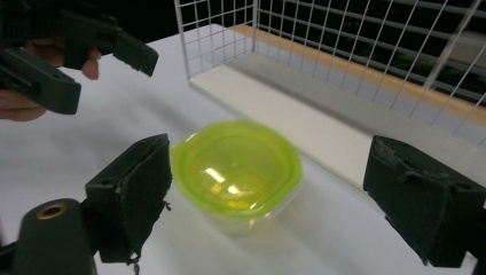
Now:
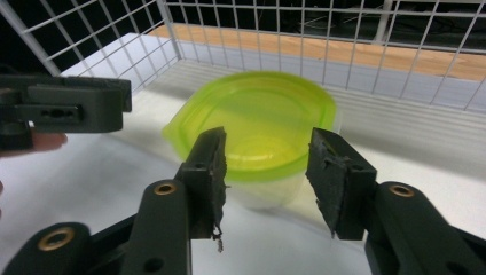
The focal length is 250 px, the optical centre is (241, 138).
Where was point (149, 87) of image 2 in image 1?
[228, 64]
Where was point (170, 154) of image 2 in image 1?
[238, 108]
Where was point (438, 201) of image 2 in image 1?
hidden
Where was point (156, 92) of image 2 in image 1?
[233, 69]
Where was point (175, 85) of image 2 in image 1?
[248, 68]
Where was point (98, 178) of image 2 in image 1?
[184, 111]
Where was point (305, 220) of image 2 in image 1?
[319, 167]
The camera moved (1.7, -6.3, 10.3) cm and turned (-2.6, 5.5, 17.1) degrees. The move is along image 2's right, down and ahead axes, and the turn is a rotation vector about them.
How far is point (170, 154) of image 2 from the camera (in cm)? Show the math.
Same point in image 1: (238, 108)
Lens distortion: small
With the camera's turn undone = (238, 108) rotated by (2.6, -5.5, -17.1) degrees = (204, 102)
Shift in y = 102 - 154 = -52 px
Pixels from centre = 102 - 138 = -36 px
Depth = (focal length * move down - pixels from centre * move ahead) / shift = (250 * (-6.3) - (-36) * 10.3) / (-52) = (-1575 - (-370.8)) / (-52) = -1204.2 / (-52) = 23.2 cm
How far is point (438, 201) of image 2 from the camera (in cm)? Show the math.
Same point in image 1: hidden, so can't triangulate
Depth ~ 16.9 cm
